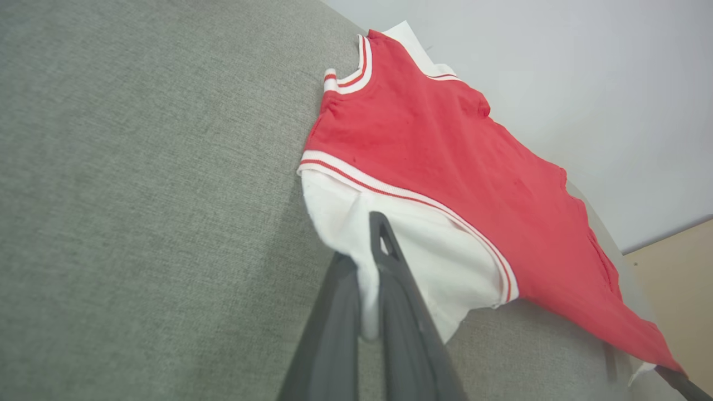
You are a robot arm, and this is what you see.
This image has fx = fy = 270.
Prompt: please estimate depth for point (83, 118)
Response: I'd say 117 millimetres.

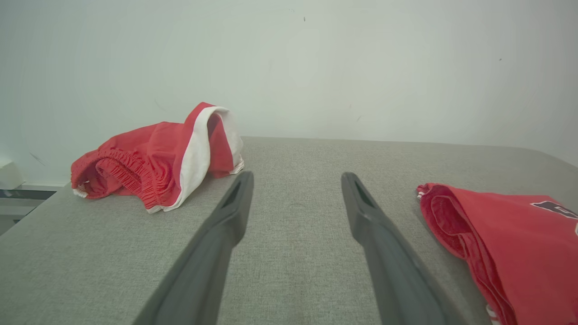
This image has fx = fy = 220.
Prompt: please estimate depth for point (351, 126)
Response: I'd say 677 millimetres.

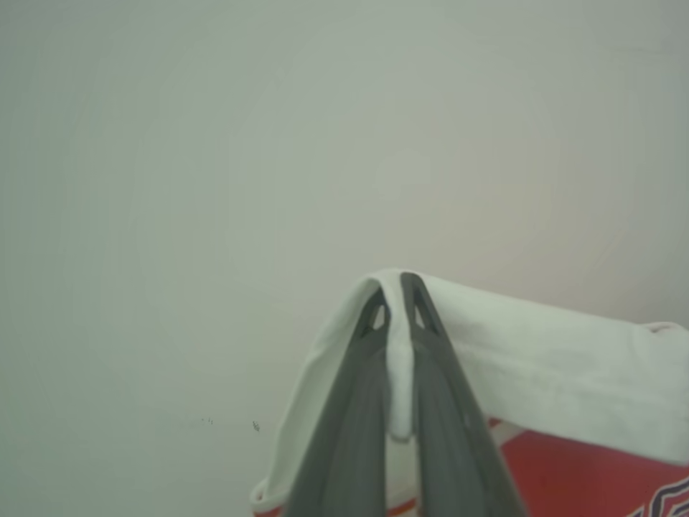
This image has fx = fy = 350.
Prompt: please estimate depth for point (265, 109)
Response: I'd say 246 millimetres.

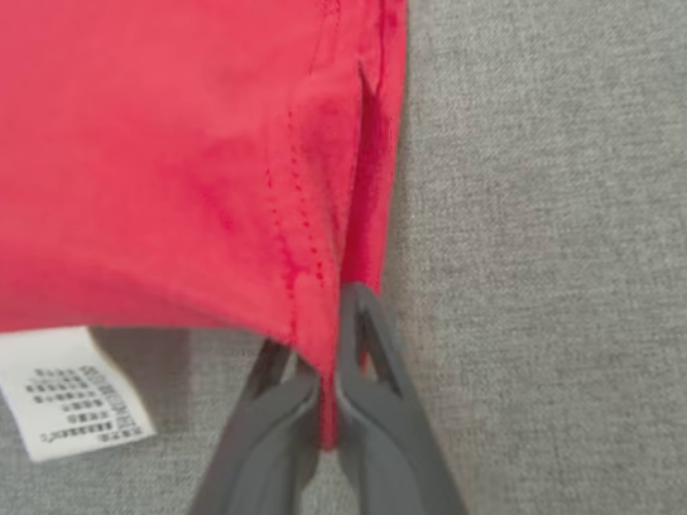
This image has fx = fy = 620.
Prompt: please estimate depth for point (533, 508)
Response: I'd say 111 millimetres.

